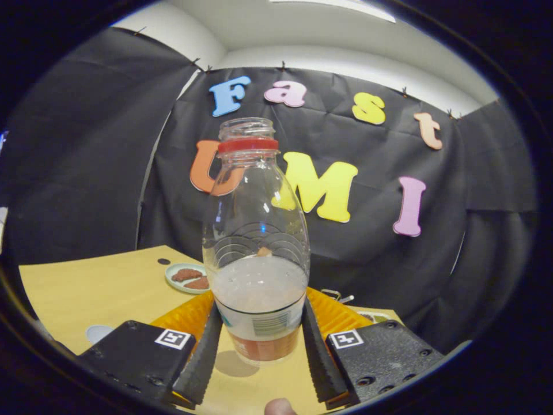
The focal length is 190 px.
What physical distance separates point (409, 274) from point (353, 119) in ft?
3.013

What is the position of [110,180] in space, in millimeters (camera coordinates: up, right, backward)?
(197, -961, -779)

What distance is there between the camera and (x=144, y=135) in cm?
92.5

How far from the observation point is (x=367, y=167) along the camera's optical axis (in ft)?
2.582

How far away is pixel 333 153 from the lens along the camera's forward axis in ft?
2.717

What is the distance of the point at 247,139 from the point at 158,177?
115.8cm

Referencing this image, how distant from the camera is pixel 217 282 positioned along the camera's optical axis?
0.313ft

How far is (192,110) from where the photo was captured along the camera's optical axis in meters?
1.056

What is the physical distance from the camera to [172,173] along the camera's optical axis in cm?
98.2

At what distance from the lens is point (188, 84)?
110.9cm

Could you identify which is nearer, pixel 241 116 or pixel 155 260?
pixel 155 260

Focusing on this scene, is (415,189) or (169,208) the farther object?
(169,208)

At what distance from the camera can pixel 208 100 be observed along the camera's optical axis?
3.468 ft

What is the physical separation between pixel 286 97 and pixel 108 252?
150.3cm

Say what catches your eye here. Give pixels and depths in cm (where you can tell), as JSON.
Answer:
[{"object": "small light plate", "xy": [189, 278], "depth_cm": 55.5}, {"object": "clear plastic bottle", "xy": [256, 230]}, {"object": "yellow wooden table", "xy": [100, 288]}]

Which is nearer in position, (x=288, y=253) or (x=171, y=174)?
(x=288, y=253)

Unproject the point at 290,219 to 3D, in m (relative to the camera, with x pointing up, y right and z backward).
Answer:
(-0.007, 0.007, -0.097)

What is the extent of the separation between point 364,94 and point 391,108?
0.188 m
